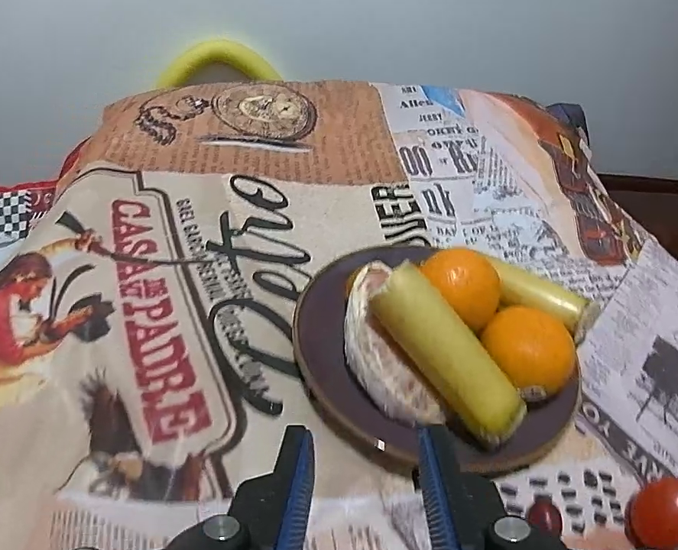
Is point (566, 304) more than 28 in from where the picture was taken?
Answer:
Nope.
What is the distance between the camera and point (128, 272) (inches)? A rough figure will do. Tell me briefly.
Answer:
Point (128, 272) appears at a camera distance of 14 in.
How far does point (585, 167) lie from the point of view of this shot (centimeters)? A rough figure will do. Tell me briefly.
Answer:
The distance from the camera to point (585, 167) is 59 cm.
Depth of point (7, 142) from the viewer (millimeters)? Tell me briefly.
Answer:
The estimated depth of point (7, 142) from the camera is 1117 mm.
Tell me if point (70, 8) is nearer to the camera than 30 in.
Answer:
Nope.
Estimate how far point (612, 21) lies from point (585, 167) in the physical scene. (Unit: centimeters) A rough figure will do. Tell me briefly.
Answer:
The distance separating point (585, 167) and point (612, 21) is roughly 116 cm.
